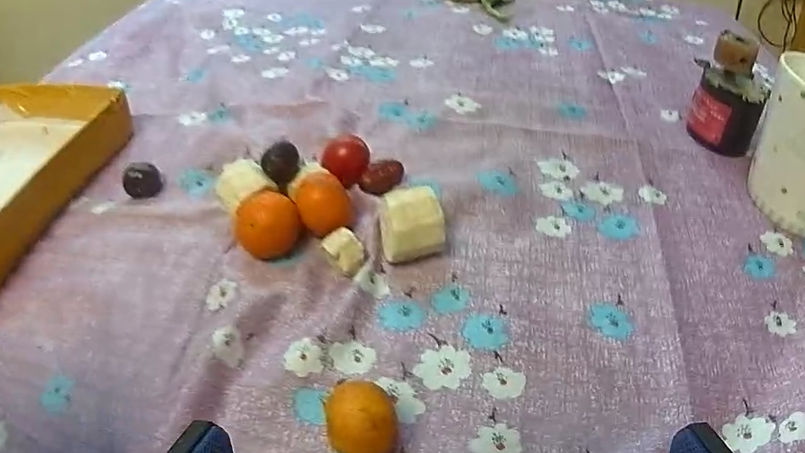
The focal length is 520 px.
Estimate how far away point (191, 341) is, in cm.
23.4
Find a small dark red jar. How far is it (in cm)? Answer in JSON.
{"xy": [727, 110], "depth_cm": 33.8}
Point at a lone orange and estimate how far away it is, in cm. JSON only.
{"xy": [362, 420], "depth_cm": 18.1}
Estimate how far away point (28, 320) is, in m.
0.235
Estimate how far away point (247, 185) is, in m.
0.274
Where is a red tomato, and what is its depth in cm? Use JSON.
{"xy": [346, 159], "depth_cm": 29.9}
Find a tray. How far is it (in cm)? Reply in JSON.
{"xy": [62, 182], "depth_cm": 29.5}
